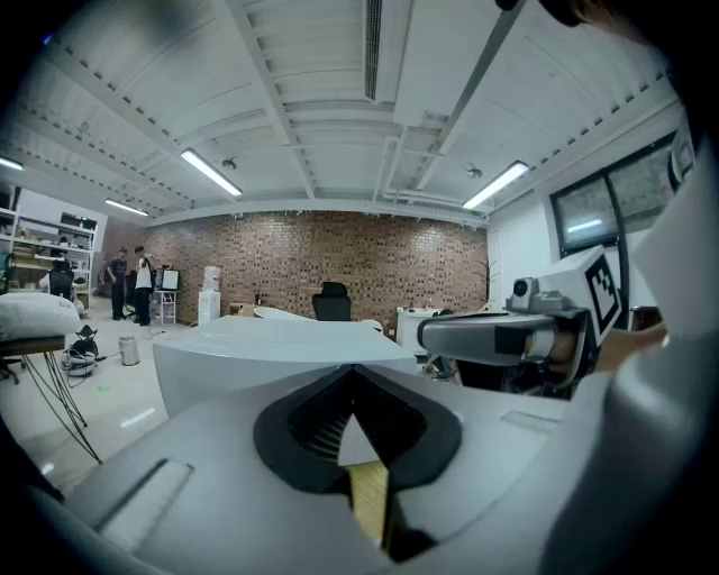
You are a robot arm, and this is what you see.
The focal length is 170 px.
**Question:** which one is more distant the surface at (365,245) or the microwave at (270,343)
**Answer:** surface at (365,245)

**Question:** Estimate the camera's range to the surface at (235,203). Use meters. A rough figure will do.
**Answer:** 2.9

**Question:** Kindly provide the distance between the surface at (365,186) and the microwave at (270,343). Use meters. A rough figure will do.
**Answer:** 3.2

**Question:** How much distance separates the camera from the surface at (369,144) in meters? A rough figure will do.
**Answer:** 1.8

